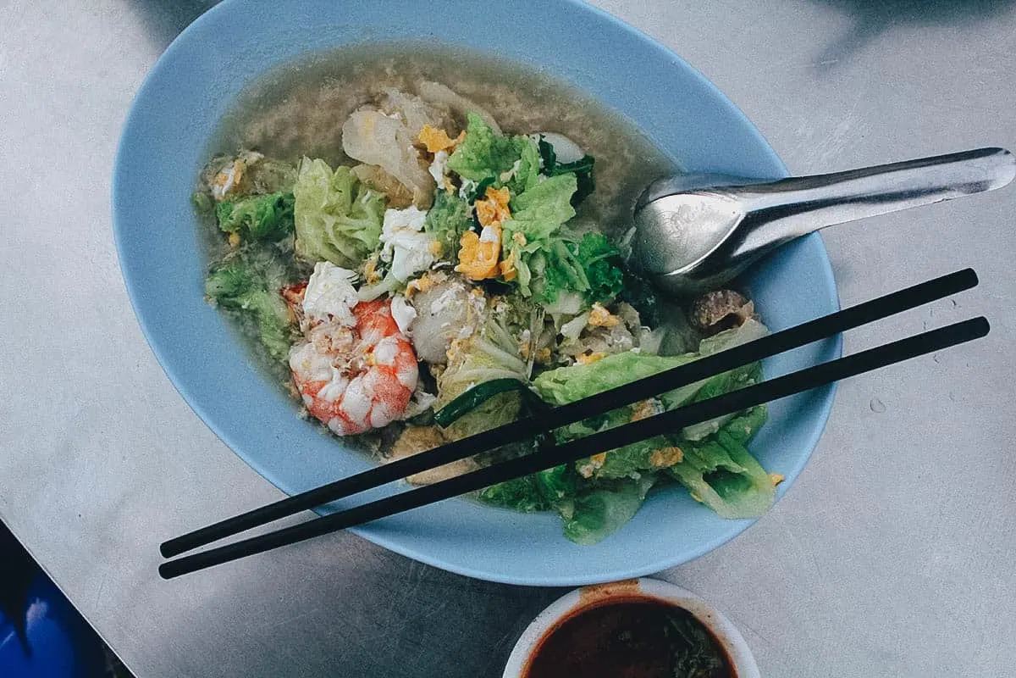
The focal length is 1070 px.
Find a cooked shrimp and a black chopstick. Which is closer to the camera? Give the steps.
Cooked shrimp: at (356, 370), depth ≈ 32.2 cm
Black chopstick: at (598, 444), depth ≈ 28.2 cm
Compare the depths: 28.2 < 32.2
Closer: black chopstick
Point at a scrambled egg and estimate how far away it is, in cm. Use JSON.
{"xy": [487, 240], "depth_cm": 31.6}
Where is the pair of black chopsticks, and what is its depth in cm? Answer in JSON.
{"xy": [579, 414], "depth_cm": 28.5}
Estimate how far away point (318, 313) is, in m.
0.325
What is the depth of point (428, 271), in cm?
32.4
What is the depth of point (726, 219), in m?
0.309
